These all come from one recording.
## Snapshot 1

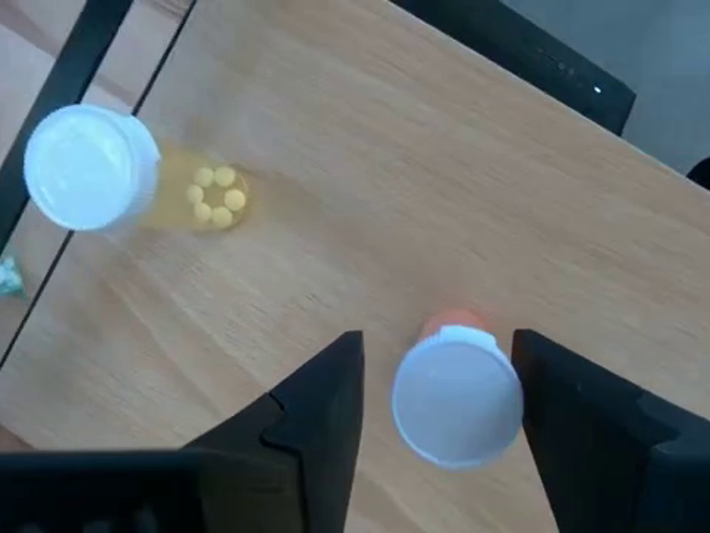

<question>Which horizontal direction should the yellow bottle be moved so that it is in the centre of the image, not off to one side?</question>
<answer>Right.</answer>
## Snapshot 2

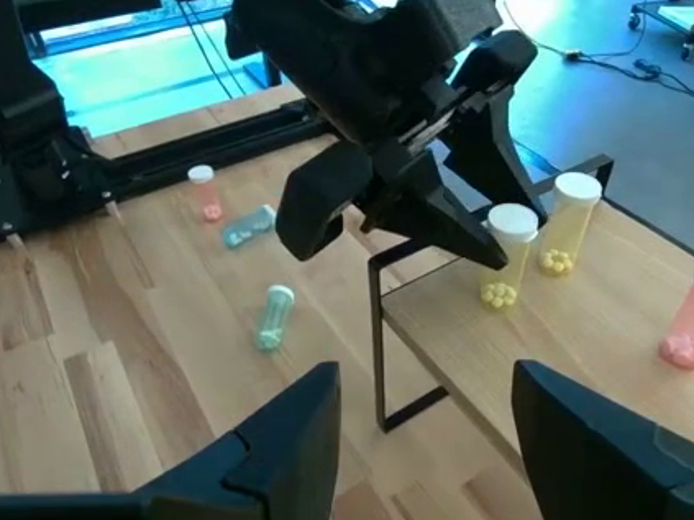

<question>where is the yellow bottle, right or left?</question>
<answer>Right.</answer>
